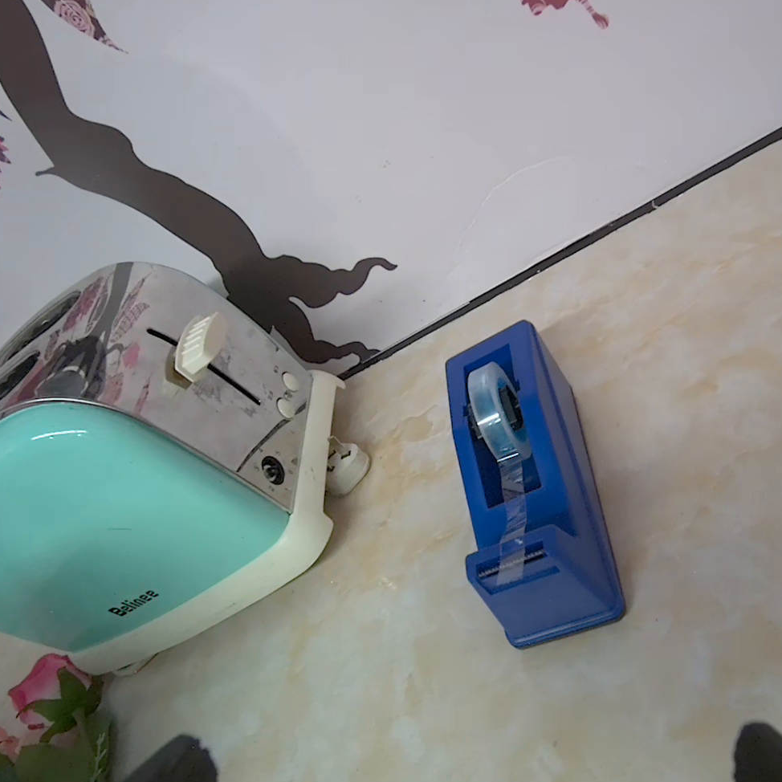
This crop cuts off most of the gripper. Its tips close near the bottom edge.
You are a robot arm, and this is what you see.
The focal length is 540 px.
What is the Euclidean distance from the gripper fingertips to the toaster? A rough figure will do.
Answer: roughly 12 inches
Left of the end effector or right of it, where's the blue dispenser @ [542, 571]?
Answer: right
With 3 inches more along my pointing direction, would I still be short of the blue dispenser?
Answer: yes
